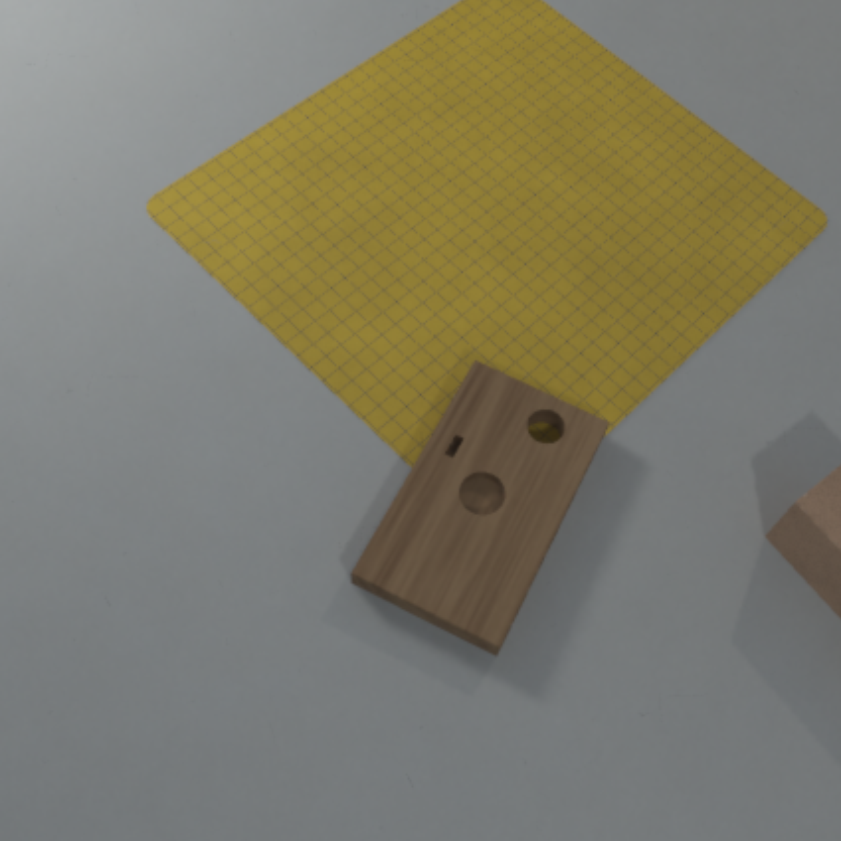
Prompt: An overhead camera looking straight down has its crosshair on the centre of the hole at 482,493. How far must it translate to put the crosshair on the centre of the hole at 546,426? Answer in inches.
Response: 1.9 in

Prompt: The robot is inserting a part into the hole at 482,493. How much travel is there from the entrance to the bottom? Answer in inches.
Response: 0.3 in

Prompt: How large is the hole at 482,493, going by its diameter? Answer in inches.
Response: 0.9 in

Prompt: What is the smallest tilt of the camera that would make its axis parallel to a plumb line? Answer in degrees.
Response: 27 degrees

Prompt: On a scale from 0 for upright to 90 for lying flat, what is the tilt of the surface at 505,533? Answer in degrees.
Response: 90 degrees

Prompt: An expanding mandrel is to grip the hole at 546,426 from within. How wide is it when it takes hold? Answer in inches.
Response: 0.7 in

